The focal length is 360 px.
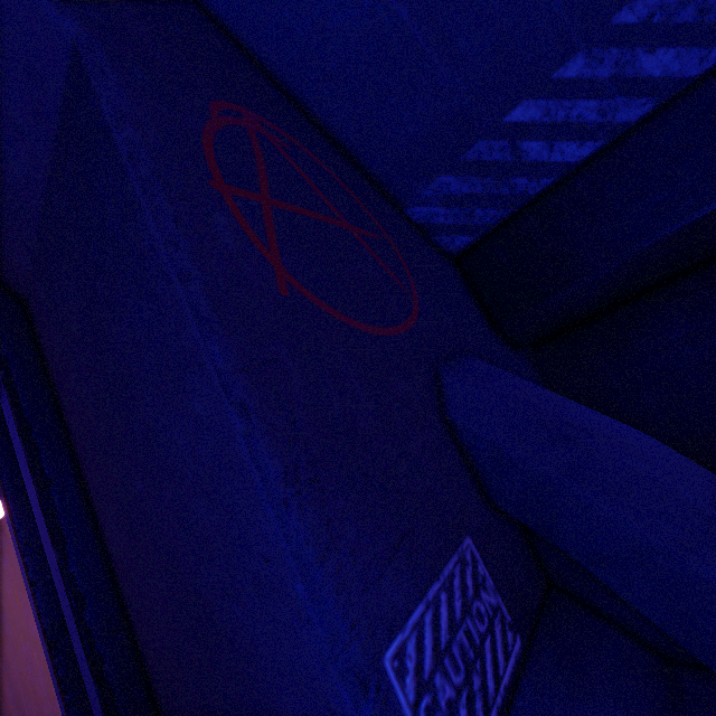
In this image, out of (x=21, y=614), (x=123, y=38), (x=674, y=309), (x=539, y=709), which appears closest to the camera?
(x=539, y=709)

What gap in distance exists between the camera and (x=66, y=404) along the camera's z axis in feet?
9.64

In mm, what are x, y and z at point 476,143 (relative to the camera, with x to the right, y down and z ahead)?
(1040, -1888, 3154)

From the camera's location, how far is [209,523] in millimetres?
1701

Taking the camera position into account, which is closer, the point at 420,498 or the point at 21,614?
the point at 420,498

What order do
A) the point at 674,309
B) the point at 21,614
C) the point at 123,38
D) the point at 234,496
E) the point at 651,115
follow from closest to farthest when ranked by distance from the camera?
1. the point at 234,496
2. the point at 123,38
3. the point at 651,115
4. the point at 674,309
5. the point at 21,614

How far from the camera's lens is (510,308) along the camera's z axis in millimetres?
3828

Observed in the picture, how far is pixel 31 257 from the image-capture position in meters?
2.87

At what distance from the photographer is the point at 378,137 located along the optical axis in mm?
3211

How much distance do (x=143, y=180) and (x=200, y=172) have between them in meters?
0.34

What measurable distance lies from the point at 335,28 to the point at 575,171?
2390 millimetres

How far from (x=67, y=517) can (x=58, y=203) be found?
7.78 ft

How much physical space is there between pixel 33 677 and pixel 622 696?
11.4 m

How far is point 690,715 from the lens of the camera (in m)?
1.80

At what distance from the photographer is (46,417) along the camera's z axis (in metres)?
3.05

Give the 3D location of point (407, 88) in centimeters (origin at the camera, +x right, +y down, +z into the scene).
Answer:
(41, -220, 293)

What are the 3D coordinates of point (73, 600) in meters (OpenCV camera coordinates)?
(-2.13, 1.81, 2.68)

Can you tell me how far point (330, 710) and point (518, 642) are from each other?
1.16 m

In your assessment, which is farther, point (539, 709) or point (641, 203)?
point (641, 203)

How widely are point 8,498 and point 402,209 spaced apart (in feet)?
18.2

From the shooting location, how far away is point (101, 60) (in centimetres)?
176

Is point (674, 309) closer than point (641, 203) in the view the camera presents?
No

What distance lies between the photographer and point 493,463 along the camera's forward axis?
229cm
